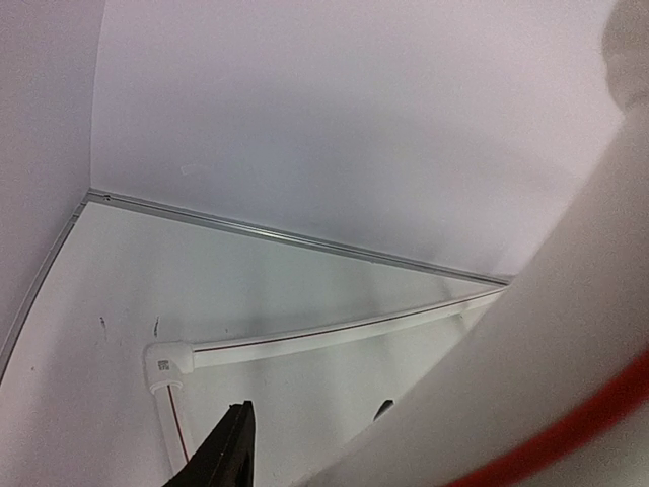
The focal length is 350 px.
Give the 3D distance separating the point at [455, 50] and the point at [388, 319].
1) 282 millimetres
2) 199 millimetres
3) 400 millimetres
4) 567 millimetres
3
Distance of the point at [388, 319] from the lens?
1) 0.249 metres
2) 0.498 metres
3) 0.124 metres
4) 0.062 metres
2
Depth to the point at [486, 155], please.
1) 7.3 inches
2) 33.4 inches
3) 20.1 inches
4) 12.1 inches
3
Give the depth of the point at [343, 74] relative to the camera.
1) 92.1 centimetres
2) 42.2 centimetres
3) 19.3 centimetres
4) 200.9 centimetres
2
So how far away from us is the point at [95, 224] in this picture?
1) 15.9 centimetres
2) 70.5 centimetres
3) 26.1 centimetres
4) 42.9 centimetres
4
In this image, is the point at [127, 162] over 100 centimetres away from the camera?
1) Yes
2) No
2
